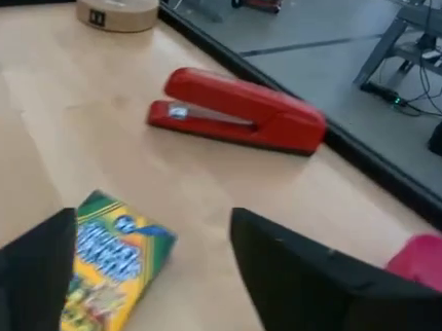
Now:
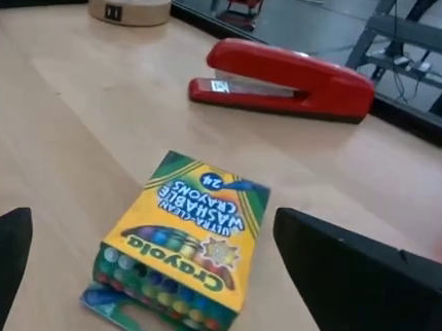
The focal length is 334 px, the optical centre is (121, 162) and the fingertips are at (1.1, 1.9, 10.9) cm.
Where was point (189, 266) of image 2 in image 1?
[73, 312]
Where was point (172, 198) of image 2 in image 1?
[82, 240]
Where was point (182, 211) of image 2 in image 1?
[87, 254]
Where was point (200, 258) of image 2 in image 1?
[87, 303]
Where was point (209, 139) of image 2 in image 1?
[154, 168]
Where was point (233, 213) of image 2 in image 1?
[135, 258]
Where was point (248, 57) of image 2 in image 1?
[201, 88]
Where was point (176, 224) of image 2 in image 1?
[77, 267]
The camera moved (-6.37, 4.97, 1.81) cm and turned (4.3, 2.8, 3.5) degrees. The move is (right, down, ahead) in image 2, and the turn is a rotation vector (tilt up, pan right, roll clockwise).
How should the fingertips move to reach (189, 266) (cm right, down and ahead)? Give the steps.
In image 1: (73, 312)
Lens distortion: small
Corrected for the turn = (73, 312) rotated by (-4.3, -2.8, -3.5) degrees = (65, 348)
Parallax in x = 65 - 189 = -124 px
Pixels from centre = 65 - 121 = -56 px
Depth = (focal length * move right - pixels from centre * move ahead) / parallax = (334 * (-6.37) - (-56) * 1.81) / (-124) = (-2127.58 - (-101.36)) / (-124) = -2026.22 / (-124) = 16.3 cm
Right of the camera = (x - centre x) * depth / focal length = (189 - 121) * 16.3 / 334 = 3.3 cm
Down from the camera = (y - centre y) * depth / focal length = (266 - 162) * 16.3 / 334 = 5.1 cm
From the fingertips = (right, down, depth) - fingertips = (3.3, 5.1, 16.3) - (1.1, 1.9, 10.9) = (2.2, 3.2, 5.4) cm
Between the fingers? no
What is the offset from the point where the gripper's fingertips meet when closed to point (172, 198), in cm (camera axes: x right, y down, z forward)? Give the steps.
In image 1: (82, 240)
Lens distortion: small
Corrected for the turn = (82, 240) rotated by (-4.3, -2.8, -3.5) degrees = (70, 270)
Parallax in x = 70 - 172 = -102 px
Pixels from centre = 70 - 121 = -51 px
Depth = (focal length * move right - pixels from centre * move ahead) / parallax = (334 * (-6.37) - (-51) * 1.81) / (-102) = (-2127.58 - (-92.31)) / (-102) = -2035.27 / (-102) = 20.0 cm
Right of the camera = (x - centre x) * depth / focal length = (172 - 121) * 20.0 / 334 = 3.1 cm
Down from the camera = (y - centre y) * depth / focal length = (198 - 162) * 20.0 / 334 = 2.2 cm
From the fingertips = (right, down, depth) - fingertips = (3.1, 2.2, 20.0) - (1.1, 1.9, 10.9) = (2.0, 0.3, 9.1) cm
Between the fingers? no
